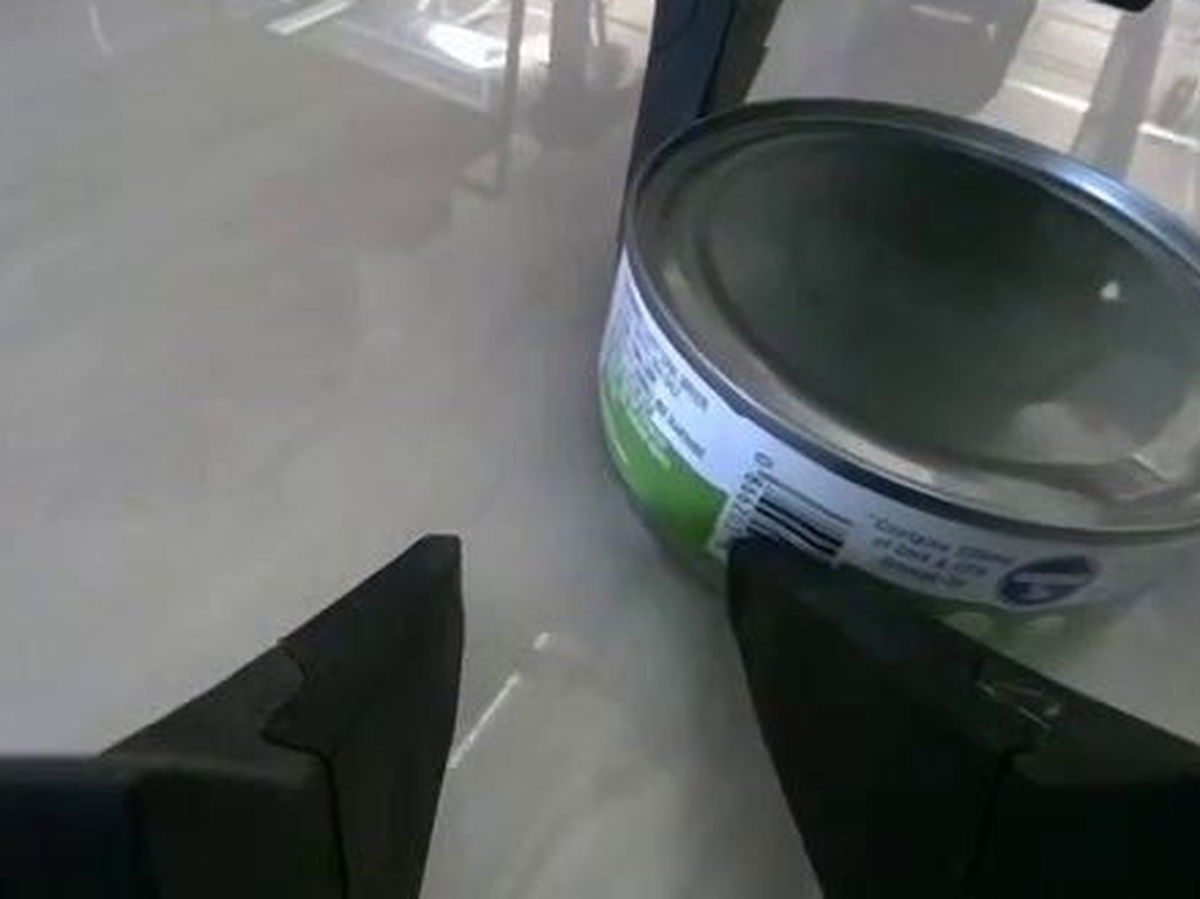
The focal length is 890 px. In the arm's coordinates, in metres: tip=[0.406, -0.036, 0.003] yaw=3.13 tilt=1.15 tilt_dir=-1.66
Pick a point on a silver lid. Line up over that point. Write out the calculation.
Silver lid: pixel (944, 307)
Going straight down, the gripper lands at: (589, 615)
Offset right in the image ≈ 0.035 m
Offset up in the image ≈ 0.018 m
Image right, in the arm's axes = (cos(yaw), sin(yaw)) = (cos(3.13), sin(3.13)) = (-1.000, 0.012)
Image up, in the arm's axes = (-sin(yaw), cos(yaw)) = (-0.012, -1.000)
Move = offset right * image right + offset up * image up = 0.035 * (-1.000, 0.012) + 0.018 * (-0.012, -1.000) = (-0.035, -0.018) m
New position = tip + move = (0.406, -0.036) + (-0.035, -0.018) = (0.371, -0.054) m
Distance to move = sqrt((-0.035)^2 + (-0.018)^2) = 0.039 m
Lined up already (within 0.02 m)? 0.039 >= 0.02, so no
